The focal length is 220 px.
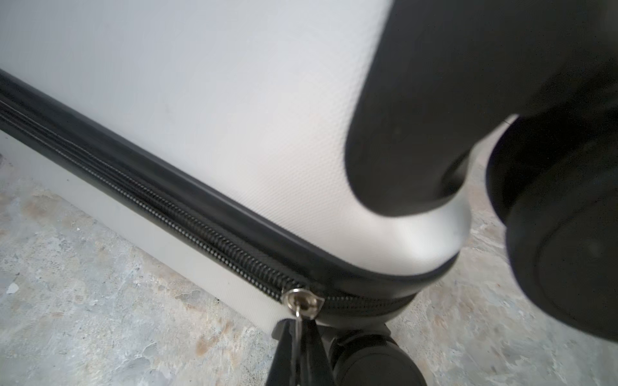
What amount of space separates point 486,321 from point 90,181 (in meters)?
0.351

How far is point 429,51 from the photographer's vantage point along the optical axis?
4.6 cm

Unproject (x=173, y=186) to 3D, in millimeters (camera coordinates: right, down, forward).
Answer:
(-54, -6, 91)

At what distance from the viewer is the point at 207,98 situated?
6.8cm

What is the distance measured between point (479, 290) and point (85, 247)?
0.411 metres

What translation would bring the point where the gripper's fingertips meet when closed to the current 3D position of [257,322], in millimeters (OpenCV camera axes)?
(-36, 39, 76)

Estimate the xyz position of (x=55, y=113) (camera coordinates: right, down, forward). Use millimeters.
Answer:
(-115, -39, 101)

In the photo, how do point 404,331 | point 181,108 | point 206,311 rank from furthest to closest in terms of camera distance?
point 404,331
point 206,311
point 181,108

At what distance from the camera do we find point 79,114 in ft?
0.323

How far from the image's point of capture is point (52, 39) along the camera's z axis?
0.278ft

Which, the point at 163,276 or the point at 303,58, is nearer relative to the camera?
the point at 303,58

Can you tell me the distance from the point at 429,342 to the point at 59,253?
34.1 cm

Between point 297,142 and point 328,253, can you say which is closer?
point 297,142

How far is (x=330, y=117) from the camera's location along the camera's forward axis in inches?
2.21

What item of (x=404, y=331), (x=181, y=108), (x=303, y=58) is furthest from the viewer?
(x=404, y=331)

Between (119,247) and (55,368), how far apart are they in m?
0.086

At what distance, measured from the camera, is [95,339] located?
6.17 inches

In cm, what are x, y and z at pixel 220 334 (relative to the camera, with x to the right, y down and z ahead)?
(-6.5, 9.9, 17.3)

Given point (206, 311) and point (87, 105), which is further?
point (206, 311)

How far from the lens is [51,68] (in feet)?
0.302

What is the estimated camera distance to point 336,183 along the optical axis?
2.56 inches

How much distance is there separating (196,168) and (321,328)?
0.107 m

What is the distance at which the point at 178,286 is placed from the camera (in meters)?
0.189

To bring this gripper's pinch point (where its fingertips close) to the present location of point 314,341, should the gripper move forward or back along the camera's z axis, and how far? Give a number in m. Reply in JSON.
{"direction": "back", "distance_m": 0.020}

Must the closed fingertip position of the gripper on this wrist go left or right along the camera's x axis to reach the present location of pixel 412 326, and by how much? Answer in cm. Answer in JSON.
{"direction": "right", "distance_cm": 10.6}

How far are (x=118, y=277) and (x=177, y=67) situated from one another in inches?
7.63

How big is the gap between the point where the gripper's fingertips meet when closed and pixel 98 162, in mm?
118
